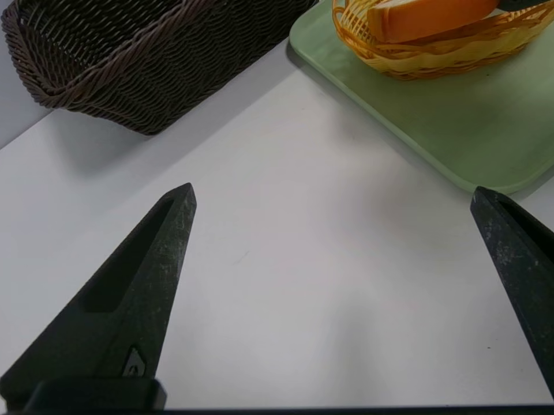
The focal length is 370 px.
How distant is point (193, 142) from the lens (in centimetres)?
35.8

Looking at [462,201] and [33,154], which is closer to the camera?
[462,201]

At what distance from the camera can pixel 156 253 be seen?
0.092 m

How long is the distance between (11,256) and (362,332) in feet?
1.135

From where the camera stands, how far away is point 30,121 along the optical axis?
1.553ft

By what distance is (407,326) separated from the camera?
0.704 feet

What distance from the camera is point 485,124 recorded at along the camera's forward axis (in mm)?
253

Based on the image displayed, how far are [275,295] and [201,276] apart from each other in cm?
6.4

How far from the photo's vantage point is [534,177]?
0.217 meters

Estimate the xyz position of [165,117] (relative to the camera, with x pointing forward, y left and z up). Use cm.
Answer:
(37.0, 10.7, 8.7)

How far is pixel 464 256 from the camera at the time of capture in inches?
8.67

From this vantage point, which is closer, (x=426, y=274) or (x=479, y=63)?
(x=426, y=274)

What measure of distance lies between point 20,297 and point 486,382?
37.5 centimetres

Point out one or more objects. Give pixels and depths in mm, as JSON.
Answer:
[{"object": "table", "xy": [295, 276], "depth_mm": 257}]

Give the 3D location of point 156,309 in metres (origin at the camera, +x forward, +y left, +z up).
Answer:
(0.091, 0.029, -0.025)

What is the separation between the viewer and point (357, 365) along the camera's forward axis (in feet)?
0.707

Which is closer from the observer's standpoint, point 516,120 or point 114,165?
point 516,120

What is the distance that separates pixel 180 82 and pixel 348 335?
0.860 ft
